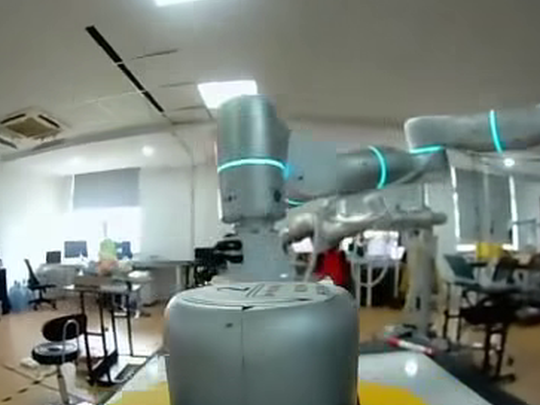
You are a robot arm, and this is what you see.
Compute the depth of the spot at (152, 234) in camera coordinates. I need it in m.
4.767 meters

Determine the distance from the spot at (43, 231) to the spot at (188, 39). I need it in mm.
4424 millimeters

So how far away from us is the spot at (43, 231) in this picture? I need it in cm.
456.2 centimeters

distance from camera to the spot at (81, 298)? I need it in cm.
188.9 centimeters

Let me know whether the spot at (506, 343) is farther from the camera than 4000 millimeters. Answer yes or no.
no

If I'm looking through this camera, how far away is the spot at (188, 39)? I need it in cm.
227.1 centimeters

